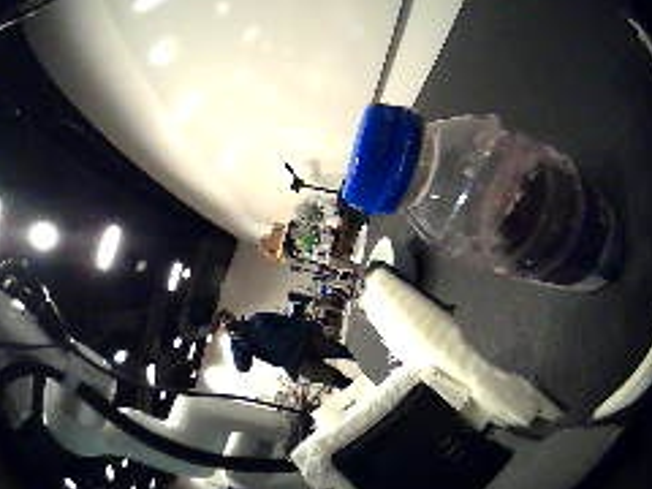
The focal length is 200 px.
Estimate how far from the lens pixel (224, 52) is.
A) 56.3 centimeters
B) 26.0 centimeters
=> A
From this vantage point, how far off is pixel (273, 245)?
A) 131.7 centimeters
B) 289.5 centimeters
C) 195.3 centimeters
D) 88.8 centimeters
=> B
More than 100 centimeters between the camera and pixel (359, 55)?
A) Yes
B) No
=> B
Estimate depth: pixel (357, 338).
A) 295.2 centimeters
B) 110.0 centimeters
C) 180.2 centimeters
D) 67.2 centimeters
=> D
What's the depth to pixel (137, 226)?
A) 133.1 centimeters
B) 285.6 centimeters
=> B
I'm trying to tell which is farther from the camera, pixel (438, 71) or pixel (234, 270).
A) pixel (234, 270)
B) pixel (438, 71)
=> A
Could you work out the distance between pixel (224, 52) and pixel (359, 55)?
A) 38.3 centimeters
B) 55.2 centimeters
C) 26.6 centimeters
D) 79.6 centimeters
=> B
